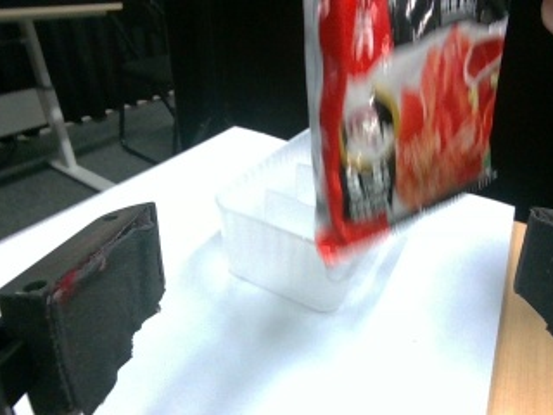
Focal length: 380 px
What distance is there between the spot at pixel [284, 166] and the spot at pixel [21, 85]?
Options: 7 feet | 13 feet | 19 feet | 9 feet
7 feet
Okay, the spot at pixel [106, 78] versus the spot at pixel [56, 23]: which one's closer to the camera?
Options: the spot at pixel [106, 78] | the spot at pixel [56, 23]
the spot at pixel [56, 23]
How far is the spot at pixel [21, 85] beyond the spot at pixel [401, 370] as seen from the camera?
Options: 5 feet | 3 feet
5 feet
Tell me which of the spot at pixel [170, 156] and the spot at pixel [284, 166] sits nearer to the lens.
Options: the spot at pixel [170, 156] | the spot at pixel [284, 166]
the spot at pixel [284, 166]
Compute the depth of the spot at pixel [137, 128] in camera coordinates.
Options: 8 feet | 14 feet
8 feet
